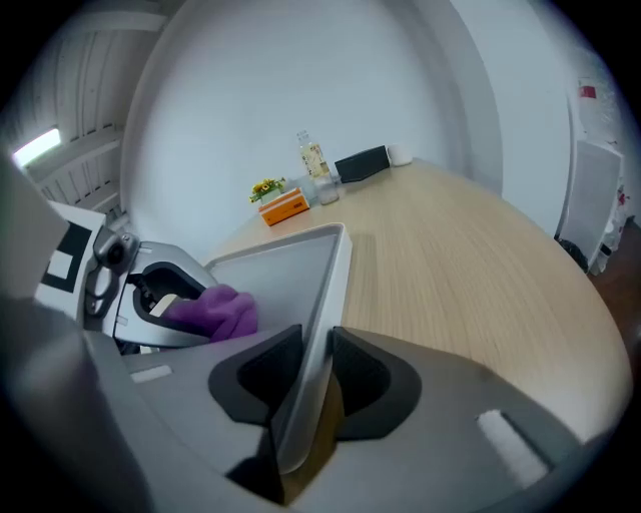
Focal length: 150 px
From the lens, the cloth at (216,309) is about 107mm away.
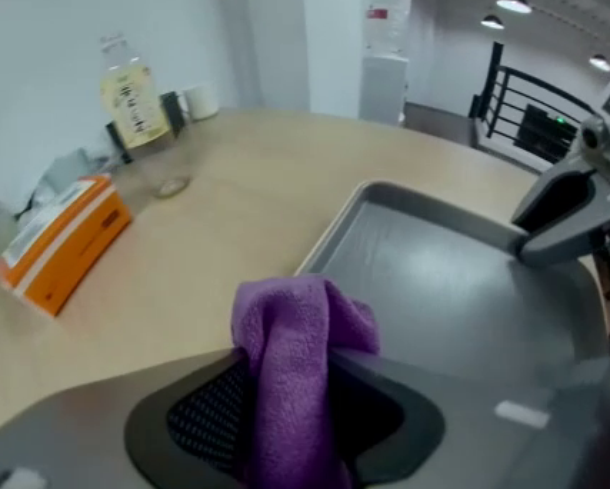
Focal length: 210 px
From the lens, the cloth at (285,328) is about 84mm away.
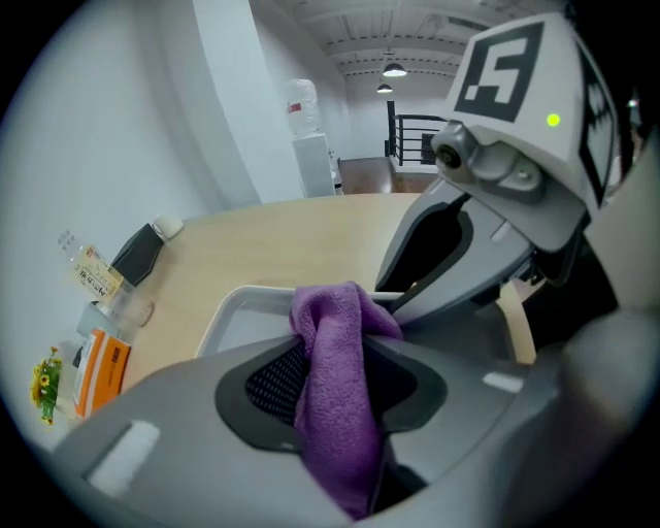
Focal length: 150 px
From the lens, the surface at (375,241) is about 212mm away.
